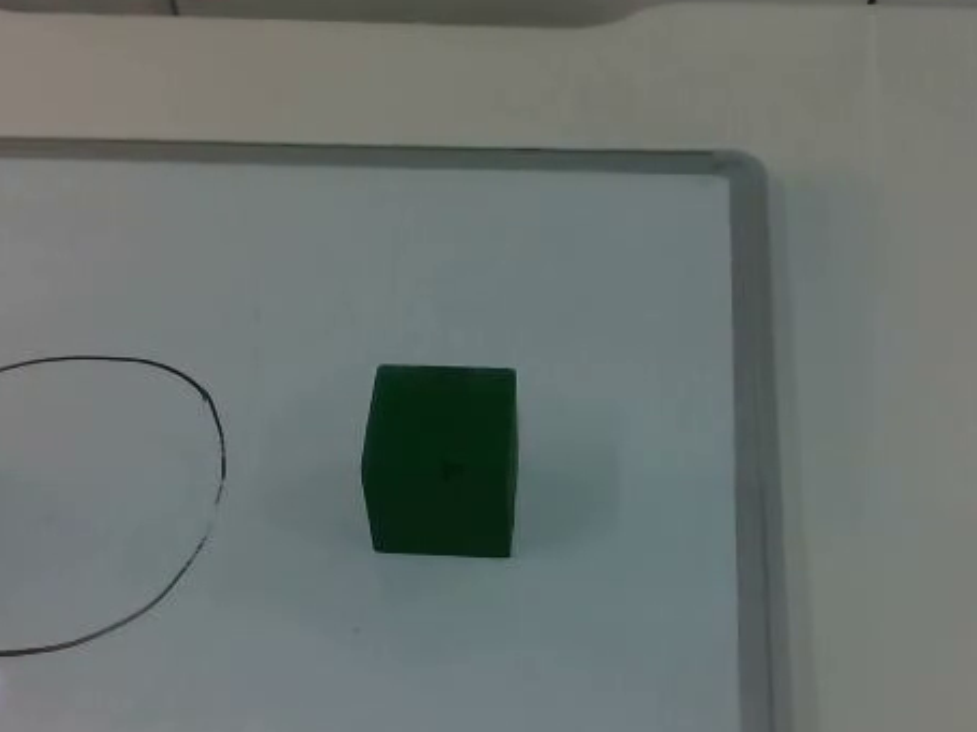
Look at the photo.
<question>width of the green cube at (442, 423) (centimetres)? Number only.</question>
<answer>5.0</answer>
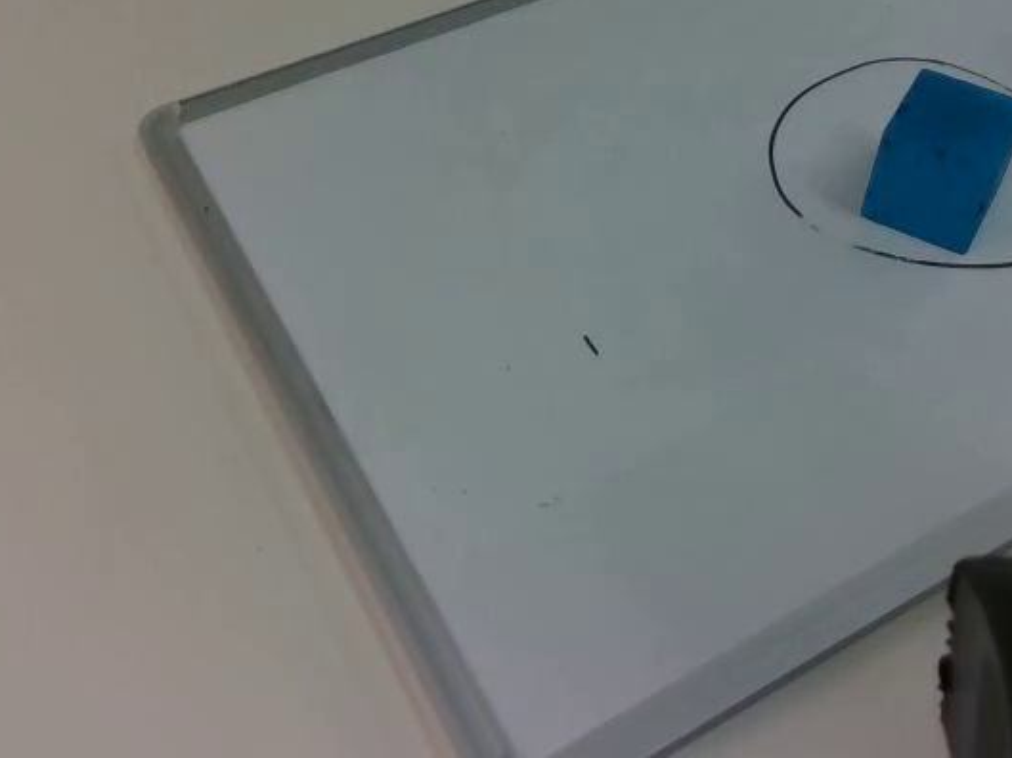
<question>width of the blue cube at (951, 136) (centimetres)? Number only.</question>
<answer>4.9</answer>
